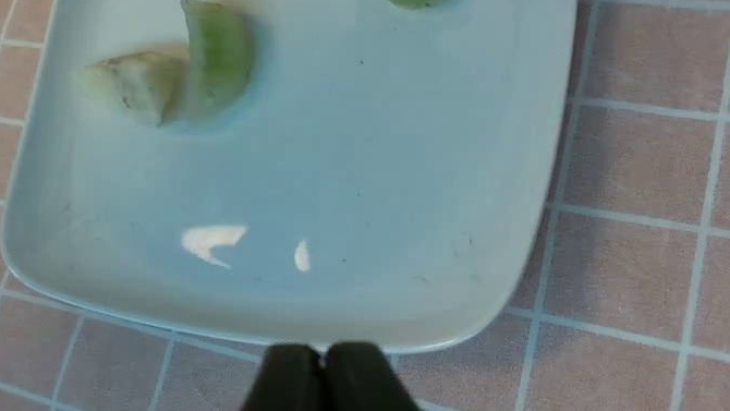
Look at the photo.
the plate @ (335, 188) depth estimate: 38.3 centimetres
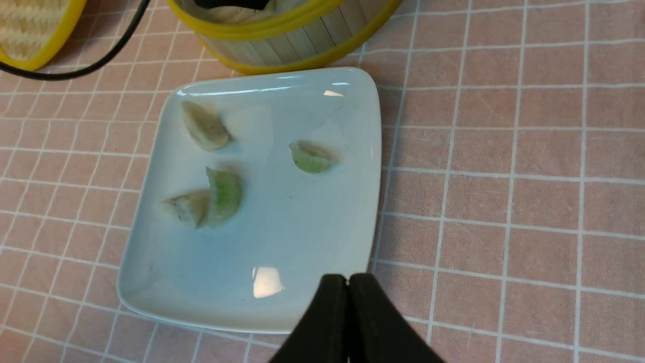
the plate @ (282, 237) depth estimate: 39.1 centimetres
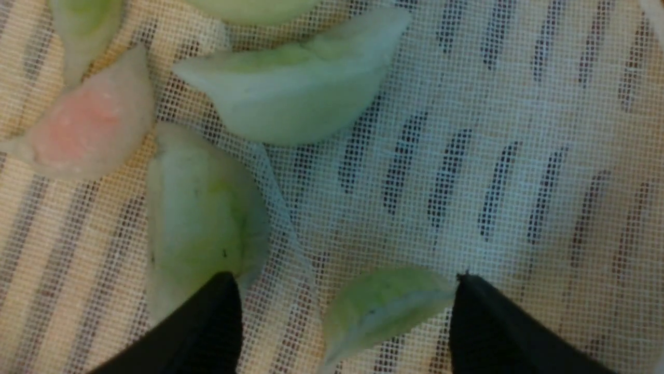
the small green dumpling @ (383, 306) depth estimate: 12.2 centimetres
